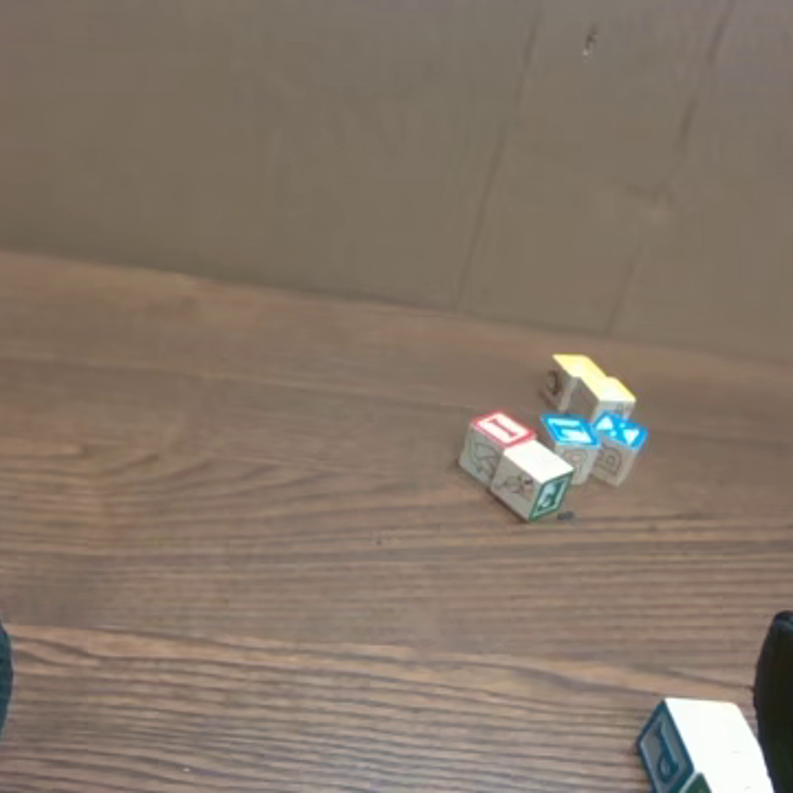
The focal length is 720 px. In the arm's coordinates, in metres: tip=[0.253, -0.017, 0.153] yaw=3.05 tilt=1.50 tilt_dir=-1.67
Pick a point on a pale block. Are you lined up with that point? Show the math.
Pale block: pixel (534, 474)
Where the gripper would land if lowered vertically: below the picture
Offset right in the picture: about 0.116 m
Offset up in the picture: about 0.249 m
Picture right, in the arm's axes = (cos(yaw), sin(yaw)) = (cos(3.05), sin(3.05)) = (-0.996, 0.091)
Picture up, in the arm's axes = (-sin(yaw), cos(yaw)) = (-0.091, -0.996)
Move = offset right * picture right + offset up * picture up = 0.116 * (-0.996, 0.091) + 0.249 * (-0.091, -0.996) = (-0.138, -0.237) m
Goal = tip + move = (0.253, -0.017) + (-0.138, -0.237) = (0.115, -0.254) m
Length of the move = sqrt((-0.138)^2 + (-0.237)^2) = 0.274 m
Lined up (within 0.02 m)? 0.274 >= 0.02, so no
